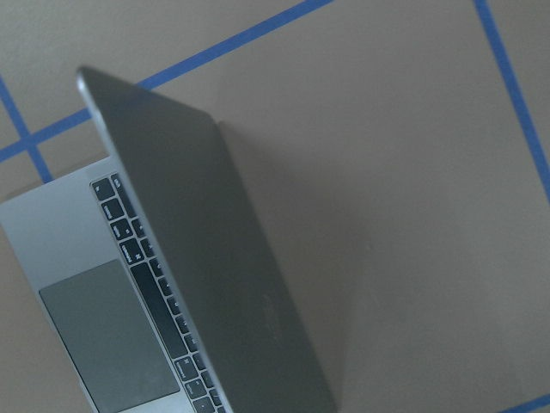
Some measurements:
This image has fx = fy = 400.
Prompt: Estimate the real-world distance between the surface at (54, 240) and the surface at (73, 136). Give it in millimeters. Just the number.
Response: 97

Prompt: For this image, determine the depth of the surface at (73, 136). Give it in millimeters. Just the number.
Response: 357

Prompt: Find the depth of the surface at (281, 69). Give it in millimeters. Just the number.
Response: 339

